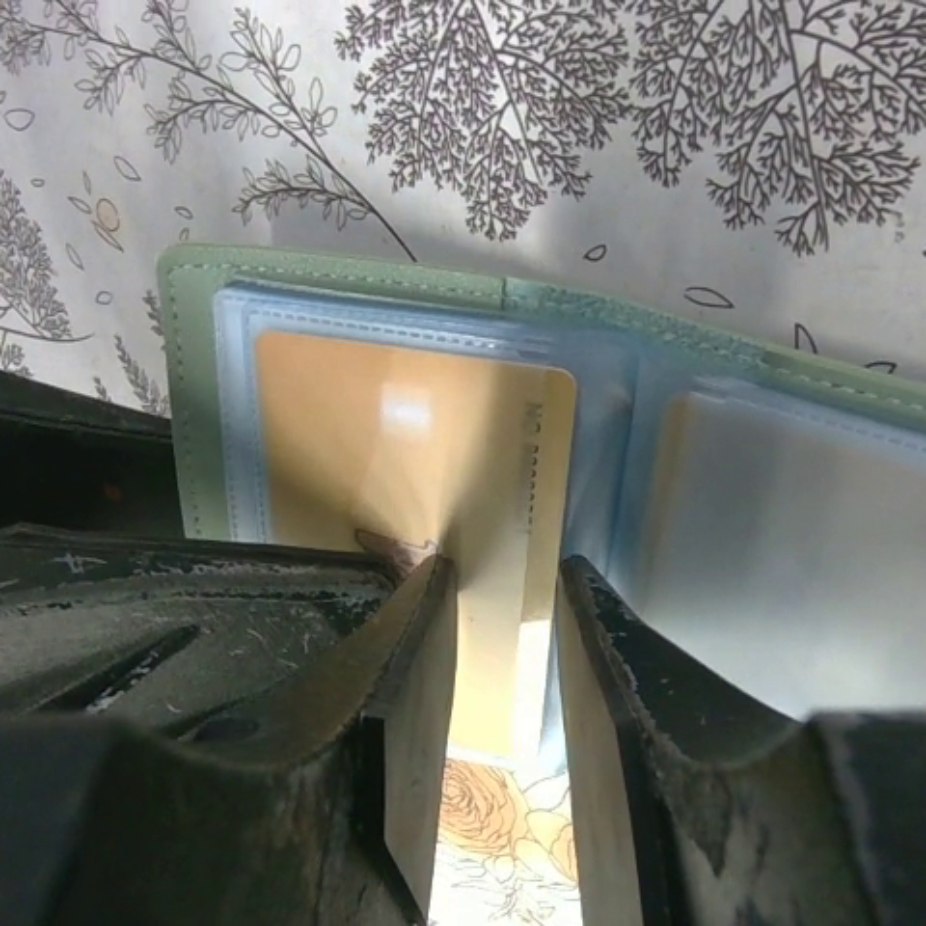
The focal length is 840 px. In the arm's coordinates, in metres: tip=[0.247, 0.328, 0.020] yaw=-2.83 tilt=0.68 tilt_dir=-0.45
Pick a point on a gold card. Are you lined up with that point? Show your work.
Gold card: pixel (388, 444)
Spot straight below the gripper: (505, 574)
Error right in the image ≈ -0.018 m
Error up in the image ≈ 0.025 m
Image right, in the arm's axes = (cos(yaw), sin(yaw)) = (cos(-2.83), sin(-2.83)) = (-0.952, -0.307)
Image up, in the arm's axes = (-sin(yaw), cos(yaw)) = (0.307, -0.952)
Move = error right × image right + error up × image up = -0.018 × (-0.952, -0.307) + 0.025 × (0.307, -0.952) = (0.025, -0.018) m
Target = tip + move = (0.247, 0.328) + (0.025, -0.018) = (0.272, 0.310) m
Distance to move = √(0.025² + (-0.018)²) = 0.031 m
Lined up (within 0.02 m)? 0.031 ≥ 0.02, so no
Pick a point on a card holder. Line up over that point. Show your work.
Card holder: pixel (863, 523)
Spot straight below the gripper: (505, 574)
Error right in the image ≈ 0.056 m
Error up in the image ≈ 0.023 m
Image right, in the arm's axes = (cos(yaw), sin(yaw)) = (cos(-2.83), sin(-2.83)) = (-0.952, -0.307)
Image up, in the arm's axes = (-sin(yaw), cos(yaw)) = (0.307, -0.952)
Move = error right × image right + error up × image up = 0.056 × (-0.952, -0.307) + 0.023 × (0.307, -0.952) = (-0.046, -0.039) m
Target = tip + move = (0.247, 0.328) + (-0.046, -0.039) = (0.201, 0.289) m
Distance to move = √((-0.046)² + (-0.039)²) = 0.060 m
Lined up already (within 0.02 m)? 0.060 ≥ 0.02, so no
